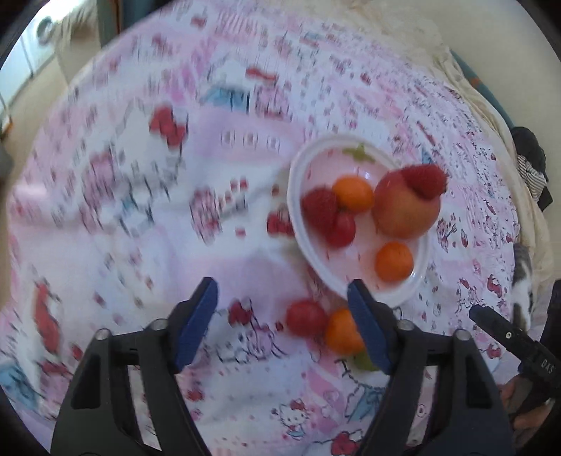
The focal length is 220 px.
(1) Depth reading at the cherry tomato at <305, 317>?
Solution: 5.9 inches
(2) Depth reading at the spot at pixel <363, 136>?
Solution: 10.1 inches
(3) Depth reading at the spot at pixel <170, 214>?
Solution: 6.5 inches
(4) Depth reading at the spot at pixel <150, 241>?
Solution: 5.4 inches
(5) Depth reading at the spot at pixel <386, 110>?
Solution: 12.0 inches
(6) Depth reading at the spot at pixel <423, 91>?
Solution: 16.5 inches
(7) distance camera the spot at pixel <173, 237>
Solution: 6.1 inches
